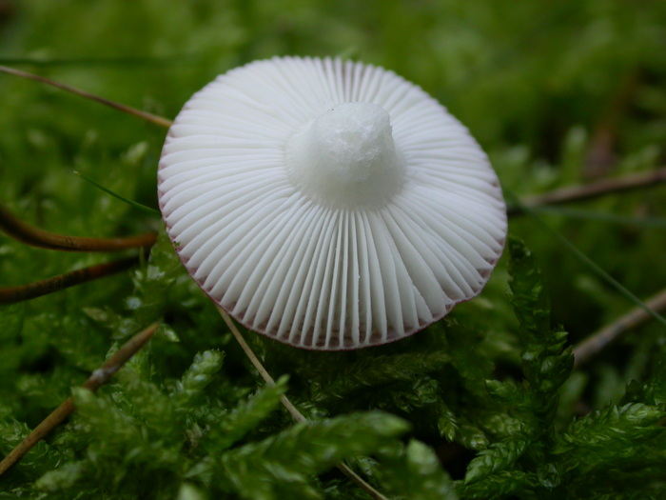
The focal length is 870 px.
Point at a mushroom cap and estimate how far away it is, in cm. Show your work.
Position in the image: (329, 203)
Opposite edges: (164, 151), (500, 254)
Apparent size = √((500 - 164)² + (254 - 151)²) = 351 px
True size ≈ 3.9 cm
Depth = focal length × true size / apparent size = 870 × 3.9 / 351 = 9.7 cm
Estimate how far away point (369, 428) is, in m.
0.09
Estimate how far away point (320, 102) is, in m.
0.11
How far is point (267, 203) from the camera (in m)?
0.10
